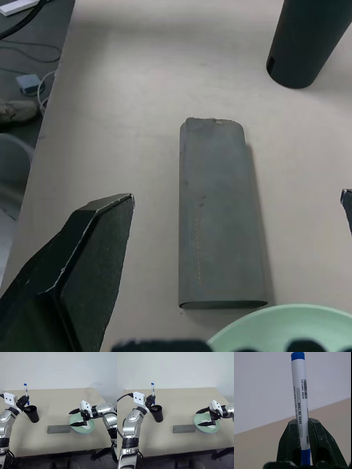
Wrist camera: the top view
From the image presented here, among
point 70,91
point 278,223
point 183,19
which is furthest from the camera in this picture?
point 183,19

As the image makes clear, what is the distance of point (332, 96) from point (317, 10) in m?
0.09

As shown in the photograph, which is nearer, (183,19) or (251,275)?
(251,275)

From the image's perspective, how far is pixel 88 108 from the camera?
275mm

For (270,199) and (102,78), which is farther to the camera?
(102,78)

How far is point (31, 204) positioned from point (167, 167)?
0.10 meters

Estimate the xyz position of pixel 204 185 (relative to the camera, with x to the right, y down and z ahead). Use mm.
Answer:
(21, 7, 229)

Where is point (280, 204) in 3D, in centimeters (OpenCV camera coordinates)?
(8.0, 2.2, 23.8)

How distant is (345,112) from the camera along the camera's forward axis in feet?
0.99

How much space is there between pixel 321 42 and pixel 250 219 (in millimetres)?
185

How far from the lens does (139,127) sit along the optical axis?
26.7cm

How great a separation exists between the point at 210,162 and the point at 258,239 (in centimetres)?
6.7

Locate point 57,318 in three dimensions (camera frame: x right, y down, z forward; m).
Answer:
(-0.023, 0.027, 0.063)

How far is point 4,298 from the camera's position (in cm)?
6.2

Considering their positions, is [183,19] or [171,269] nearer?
[171,269]

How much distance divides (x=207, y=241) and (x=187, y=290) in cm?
3.4

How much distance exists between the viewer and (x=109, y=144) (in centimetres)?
25.6

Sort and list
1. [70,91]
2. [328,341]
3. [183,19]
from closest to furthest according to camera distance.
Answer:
[328,341]
[70,91]
[183,19]

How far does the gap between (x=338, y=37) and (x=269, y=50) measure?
83 mm

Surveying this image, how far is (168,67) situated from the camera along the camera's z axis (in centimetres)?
31.2

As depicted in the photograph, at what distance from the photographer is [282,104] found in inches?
11.72

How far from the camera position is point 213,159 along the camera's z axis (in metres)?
0.24

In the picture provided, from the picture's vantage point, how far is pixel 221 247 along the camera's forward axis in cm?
20.5
